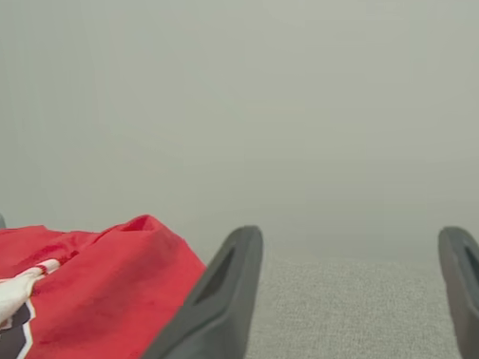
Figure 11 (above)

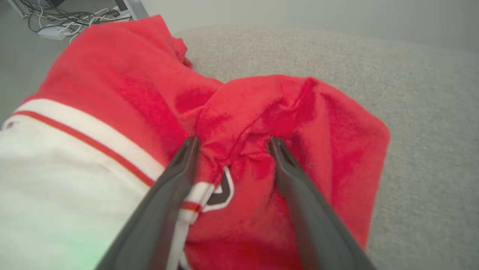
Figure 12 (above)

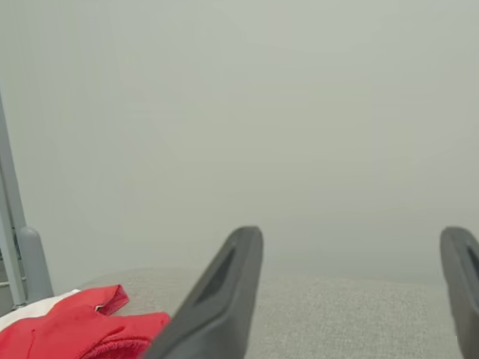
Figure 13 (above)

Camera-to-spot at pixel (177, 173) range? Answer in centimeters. 82.4 cm
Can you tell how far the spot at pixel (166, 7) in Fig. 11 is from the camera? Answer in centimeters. 71.6 cm
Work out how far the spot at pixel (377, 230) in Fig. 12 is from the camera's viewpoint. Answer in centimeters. 10.5 cm
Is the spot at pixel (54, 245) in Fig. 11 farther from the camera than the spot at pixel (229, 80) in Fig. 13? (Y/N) N
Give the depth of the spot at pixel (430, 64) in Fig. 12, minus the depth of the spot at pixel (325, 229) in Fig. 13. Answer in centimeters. -57.8 cm
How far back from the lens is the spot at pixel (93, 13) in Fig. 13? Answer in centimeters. 79.0 cm
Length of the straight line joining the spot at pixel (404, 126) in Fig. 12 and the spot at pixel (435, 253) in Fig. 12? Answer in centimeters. 8.8 cm
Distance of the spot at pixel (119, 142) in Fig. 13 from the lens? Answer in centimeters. 84.6 cm
